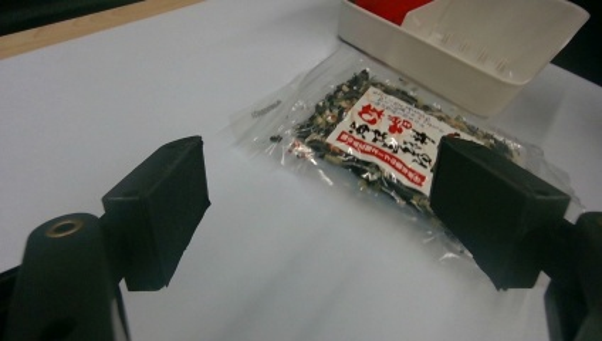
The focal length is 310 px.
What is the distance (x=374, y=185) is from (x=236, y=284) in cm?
12.1

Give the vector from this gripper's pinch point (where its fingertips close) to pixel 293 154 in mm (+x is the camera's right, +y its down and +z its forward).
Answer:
(-11, -9, 141)

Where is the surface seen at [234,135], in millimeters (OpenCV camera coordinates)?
(-56, -30, 263)

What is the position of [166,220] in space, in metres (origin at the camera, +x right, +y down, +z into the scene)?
(-0.031, 0.012, 0.072)

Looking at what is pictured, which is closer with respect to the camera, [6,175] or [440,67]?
[6,175]

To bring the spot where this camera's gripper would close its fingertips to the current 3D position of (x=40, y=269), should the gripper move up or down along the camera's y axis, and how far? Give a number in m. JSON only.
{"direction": "down", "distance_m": 0.022}

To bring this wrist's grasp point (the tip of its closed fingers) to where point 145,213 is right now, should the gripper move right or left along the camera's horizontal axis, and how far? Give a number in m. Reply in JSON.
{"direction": "left", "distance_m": 0.037}

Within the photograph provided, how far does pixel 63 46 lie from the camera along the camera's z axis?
304 millimetres

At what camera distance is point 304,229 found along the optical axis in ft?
0.716

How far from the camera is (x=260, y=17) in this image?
15.73 inches

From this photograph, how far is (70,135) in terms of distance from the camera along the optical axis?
0.781 ft

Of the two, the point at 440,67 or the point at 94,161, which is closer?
the point at 94,161

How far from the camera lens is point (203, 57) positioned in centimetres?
32.7

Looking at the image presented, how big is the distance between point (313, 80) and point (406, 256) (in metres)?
0.188

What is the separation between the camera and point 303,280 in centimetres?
19.6

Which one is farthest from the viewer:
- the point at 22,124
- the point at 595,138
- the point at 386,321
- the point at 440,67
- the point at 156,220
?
the point at 595,138

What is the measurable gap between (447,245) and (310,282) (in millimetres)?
108

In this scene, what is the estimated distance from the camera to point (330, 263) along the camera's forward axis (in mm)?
206

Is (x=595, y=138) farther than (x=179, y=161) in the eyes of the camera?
Yes

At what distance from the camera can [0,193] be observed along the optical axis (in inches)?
7.92

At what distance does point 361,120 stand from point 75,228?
24.4 cm

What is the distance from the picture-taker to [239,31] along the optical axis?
369 millimetres

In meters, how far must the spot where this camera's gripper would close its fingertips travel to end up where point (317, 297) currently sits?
0.117

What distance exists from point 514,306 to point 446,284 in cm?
4.8

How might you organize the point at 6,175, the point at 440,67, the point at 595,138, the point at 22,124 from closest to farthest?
the point at 6,175 < the point at 22,124 < the point at 440,67 < the point at 595,138

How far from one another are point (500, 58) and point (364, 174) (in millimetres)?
290

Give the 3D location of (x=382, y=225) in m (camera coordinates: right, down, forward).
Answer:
(0.061, 0.041, 0.230)
